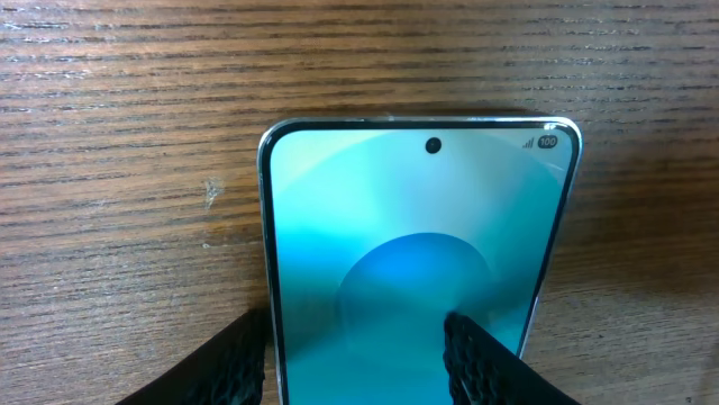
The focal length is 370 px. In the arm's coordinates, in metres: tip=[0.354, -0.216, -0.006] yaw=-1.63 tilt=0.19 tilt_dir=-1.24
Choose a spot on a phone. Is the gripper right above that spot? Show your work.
Phone: pixel (421, 235)
Spot straight below the gripper: (356, 332)
Offset right in the image ≈ 0.014 m
Offset up in the image ≈ 0.030 m
Image right, in the arm's axes = (cos(yaw), sin(yaw)) = (cos(-1.63), sin(-1.63)) = (-0.059, -0.998)
Image up, in the arm's axes = (-sin(yaw), cos(yaw)) = (0.998, -0.059)
Move = offset right × image right + offset up × image up = 0.014 × (-0.059, -0.998) + 0.030 × (0.998, -0.059) = (0.029, -0.016) m
Target = tip + move = (0.354, -0.216) + (0.029, -0.016) = (0.383, -0.232) m
Length of the move = √(0.029² + (-0.016)²) = 0.033 m
Lined up (within 0.02 m)? 0.033 ≥ 0.02, so no
